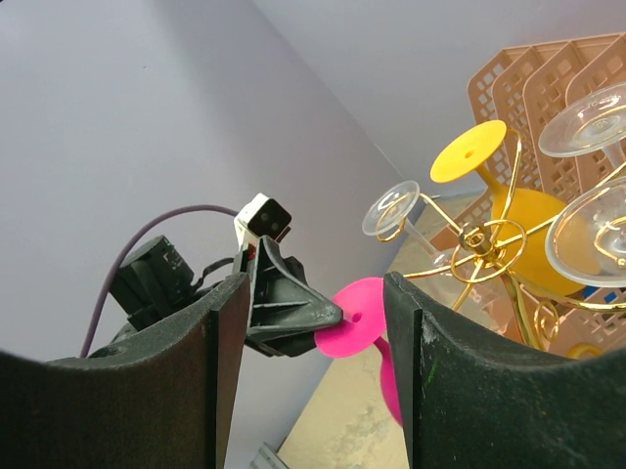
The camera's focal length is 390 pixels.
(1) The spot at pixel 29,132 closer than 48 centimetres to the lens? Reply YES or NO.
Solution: NO
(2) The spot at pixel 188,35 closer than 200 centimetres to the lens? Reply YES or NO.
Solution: YES
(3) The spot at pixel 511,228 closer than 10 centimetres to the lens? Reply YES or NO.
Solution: NO
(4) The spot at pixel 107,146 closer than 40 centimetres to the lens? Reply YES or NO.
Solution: NO
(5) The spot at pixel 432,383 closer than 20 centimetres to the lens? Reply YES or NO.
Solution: YES
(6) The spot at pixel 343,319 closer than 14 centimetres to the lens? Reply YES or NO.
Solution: NO
